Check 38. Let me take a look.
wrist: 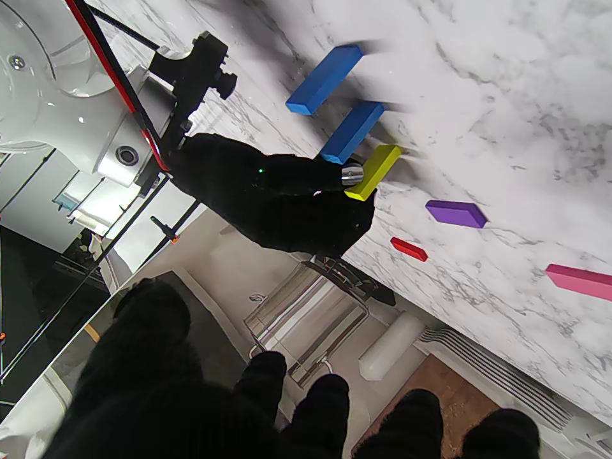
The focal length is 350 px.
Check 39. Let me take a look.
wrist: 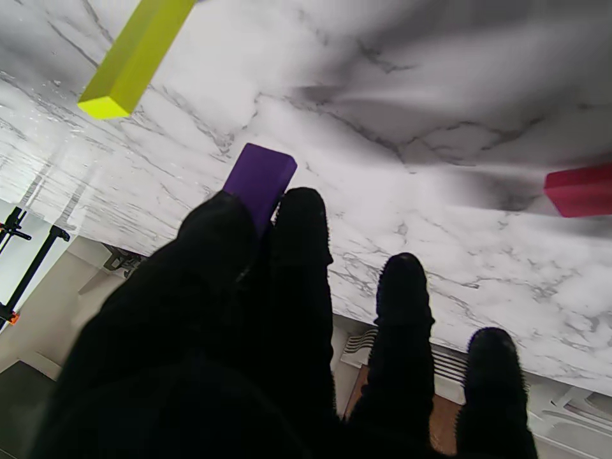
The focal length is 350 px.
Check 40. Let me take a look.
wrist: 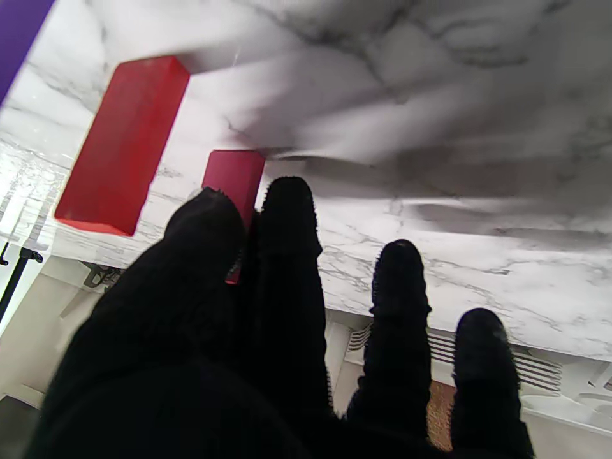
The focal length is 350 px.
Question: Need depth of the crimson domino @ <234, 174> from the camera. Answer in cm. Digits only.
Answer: 11.4

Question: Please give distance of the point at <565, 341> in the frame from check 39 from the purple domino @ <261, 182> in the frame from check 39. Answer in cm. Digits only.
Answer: 29.1

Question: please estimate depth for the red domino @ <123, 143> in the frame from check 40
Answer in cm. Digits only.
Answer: 7.4

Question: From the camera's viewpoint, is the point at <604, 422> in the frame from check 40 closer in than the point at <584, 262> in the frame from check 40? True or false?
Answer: false

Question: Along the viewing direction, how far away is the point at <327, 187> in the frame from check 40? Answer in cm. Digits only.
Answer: 13.0

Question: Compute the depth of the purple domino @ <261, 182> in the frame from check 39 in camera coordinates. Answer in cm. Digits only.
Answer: 11.4

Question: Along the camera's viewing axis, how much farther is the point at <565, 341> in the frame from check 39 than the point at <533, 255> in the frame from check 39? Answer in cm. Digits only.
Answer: 10.4

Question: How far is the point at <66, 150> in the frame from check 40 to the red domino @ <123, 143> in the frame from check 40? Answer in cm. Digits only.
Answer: 10.6

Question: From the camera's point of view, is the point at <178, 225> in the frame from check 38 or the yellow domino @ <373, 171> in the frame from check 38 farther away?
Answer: point at <178, 225> in the frame from check 38

